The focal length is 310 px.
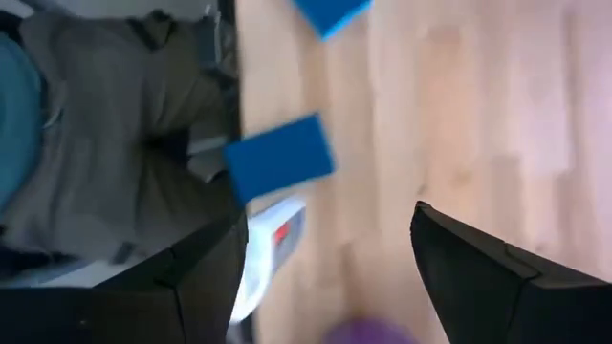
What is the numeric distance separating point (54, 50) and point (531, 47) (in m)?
0.728

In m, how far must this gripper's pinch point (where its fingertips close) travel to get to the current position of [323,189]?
0.218

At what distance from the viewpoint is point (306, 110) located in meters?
0.329

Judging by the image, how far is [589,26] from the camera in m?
0.285

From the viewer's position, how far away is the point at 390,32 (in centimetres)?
31.5

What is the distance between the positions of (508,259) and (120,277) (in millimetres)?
80

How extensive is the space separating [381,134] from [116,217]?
1.646 feet

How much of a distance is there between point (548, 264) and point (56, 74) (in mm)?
728

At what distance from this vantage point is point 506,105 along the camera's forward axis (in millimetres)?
298

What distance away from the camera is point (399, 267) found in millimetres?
315

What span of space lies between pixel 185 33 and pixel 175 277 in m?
0.622

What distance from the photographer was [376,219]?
12.53 inches

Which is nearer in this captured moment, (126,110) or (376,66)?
(376,66)

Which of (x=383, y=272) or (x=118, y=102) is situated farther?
(x=118, y=102)

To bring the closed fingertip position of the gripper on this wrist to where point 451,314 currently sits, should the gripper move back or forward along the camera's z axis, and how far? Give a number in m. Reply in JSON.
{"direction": "back", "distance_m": 0.028}

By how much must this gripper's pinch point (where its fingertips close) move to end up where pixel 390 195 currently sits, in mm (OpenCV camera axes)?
(77, 6, 207)

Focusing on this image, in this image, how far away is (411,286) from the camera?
0.313 meters

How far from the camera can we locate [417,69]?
12.23 inches

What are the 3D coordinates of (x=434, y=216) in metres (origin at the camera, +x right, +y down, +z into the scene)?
(0.039, 0.014, 0.093)

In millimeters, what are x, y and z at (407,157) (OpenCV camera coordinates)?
(104, -14, 313)

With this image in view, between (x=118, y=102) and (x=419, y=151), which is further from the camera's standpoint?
(x=118, y=102)

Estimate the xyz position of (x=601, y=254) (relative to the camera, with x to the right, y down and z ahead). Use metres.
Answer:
(0.275, 0.078, 0.285)

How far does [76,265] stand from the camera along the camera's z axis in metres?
0.685

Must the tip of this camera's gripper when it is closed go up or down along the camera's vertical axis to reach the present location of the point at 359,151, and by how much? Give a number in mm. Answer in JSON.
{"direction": "up", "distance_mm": 38}

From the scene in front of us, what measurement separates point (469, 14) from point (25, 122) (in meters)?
0.687
